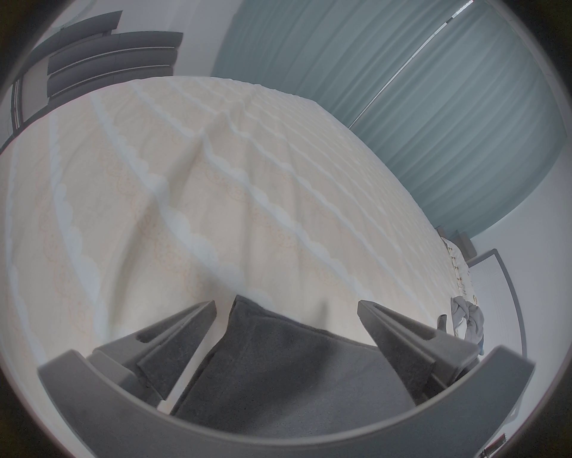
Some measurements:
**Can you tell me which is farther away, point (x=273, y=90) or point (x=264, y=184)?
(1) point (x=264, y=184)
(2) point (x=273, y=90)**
(2)

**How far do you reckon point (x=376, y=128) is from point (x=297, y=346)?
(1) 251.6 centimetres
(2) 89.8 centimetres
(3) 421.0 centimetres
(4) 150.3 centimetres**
(4)

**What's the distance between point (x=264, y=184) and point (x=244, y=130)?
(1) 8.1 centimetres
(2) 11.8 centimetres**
(2)

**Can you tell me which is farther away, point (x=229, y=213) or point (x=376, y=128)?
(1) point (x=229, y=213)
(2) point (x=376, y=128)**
(2)

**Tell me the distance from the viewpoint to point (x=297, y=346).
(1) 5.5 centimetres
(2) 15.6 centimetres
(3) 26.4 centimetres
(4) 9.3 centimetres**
(4)

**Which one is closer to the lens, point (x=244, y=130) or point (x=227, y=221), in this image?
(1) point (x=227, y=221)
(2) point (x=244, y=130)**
(1)

